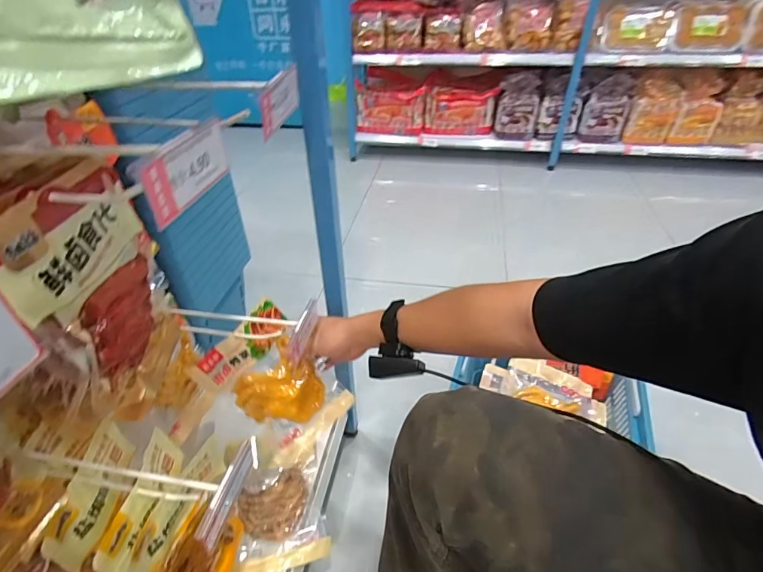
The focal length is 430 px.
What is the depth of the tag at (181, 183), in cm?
29.3
